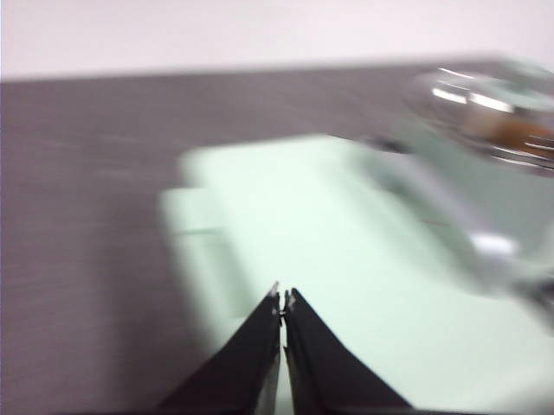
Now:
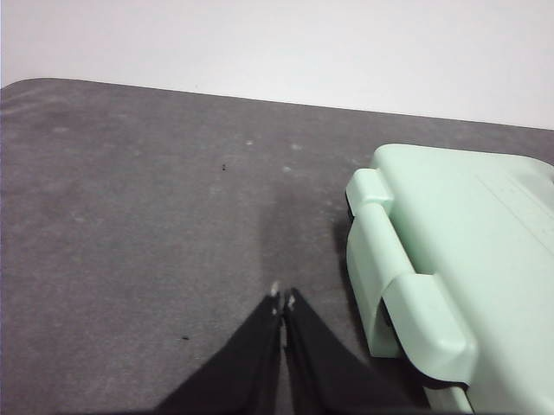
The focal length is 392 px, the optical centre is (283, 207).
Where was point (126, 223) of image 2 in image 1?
out of view
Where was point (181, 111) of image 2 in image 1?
out of view
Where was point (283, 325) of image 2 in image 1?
on the gripper
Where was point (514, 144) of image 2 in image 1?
[339, 92]
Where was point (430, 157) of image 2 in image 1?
[240, 163]
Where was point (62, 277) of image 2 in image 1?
out of view
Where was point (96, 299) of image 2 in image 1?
out of view
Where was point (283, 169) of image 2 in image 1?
[106, 175]
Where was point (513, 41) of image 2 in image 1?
out of view
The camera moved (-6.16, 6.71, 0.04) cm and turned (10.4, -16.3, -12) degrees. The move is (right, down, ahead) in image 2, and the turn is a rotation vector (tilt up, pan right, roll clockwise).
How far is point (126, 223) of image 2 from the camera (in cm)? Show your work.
In image 1: out of view, so can't triangulate
Estimated depth ≈ 34.3 cm
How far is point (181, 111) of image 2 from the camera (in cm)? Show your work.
In image 1: out of view, so can't triangulate
Estimated depth ≈ 59.4 cm
